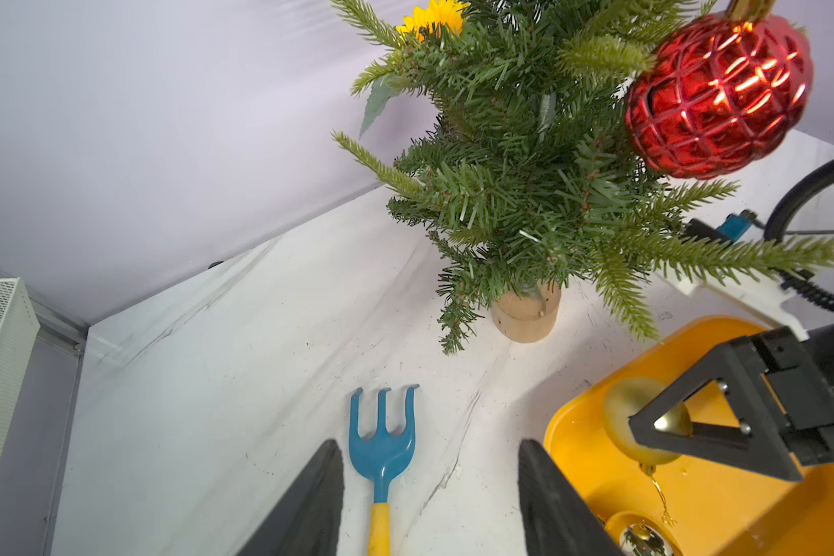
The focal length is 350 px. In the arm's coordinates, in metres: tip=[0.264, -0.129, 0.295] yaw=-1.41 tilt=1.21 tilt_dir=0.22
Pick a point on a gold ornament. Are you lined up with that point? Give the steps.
Gold ornament: at (624, 413)
Going straight down, the gripper lands at: (486, 552)
Gap right in the picture ≈ 0.113 m
Gap up in the picture ≈ 0.067 m
Picture right, in the arm's axes = (cos(yaw), sin(yaw)) = (cos(-1.41), sin(-1.41)) = (0.160, -0.987)
Picture up, in the arm's axes = (-sin(yaw), cos(yaw)) = (0.987, 0.160)
Move = gap right · picture right + gap up · picture up = 0.113 · (0.160, -0.987) + 0.067 · (0.987, 0.160) = (0.084, -0.101) m
Target = tip + move = (0.264, -0.129) + (0.084, -0.101) = (0.348, -0.230) m
Length of the move = √(0.084² + (-0.101)²) = 0.131 m
Lined up (within 0.02 m)? 0.131 ≥ 0.02, so no
